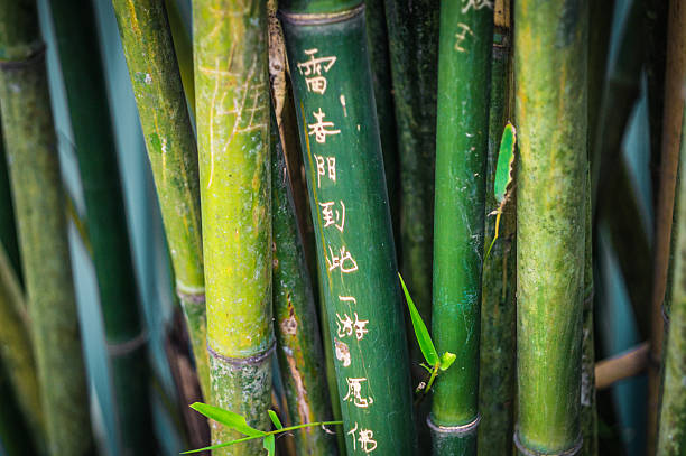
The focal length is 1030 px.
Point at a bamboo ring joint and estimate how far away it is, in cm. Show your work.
Position in the image: (455, 428)
Edge pixels: (428, 426), (478, 426)
Size in pixels = 478 - 428 = 50 px
True size ~ 5.6 cm
Distance = focal length * true size / size in pixels = 1030 * 5.6 / 50 = 115.4 cm
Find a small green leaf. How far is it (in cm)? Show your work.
Position in the image: (420, 329)
Edge pixels: (398, 275), (434, 364)
Size in pixels = sqrt((434 - 398)**2 + (364 - 275)**2) = 96 px
True size ~ 10.2 cm
Distance = focal length * true size / size in pixels = 1030 * 10.2 / 96 = 109.4 cm
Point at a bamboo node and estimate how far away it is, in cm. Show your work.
Position in the image: (243, 360)
Edge pixels: (210, 355), (272, 352)
Size in pixels = sqrt((272 - 210)**2 + (355 - 352)**2) = 62 px
True size ~ 6.8 cm
Distance = focal length * true size / size in pixels = 1030 * 6.8 / 62 = 113.0 cm
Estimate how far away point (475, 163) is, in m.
1.05
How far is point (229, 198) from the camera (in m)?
1.02
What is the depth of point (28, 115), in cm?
135.3
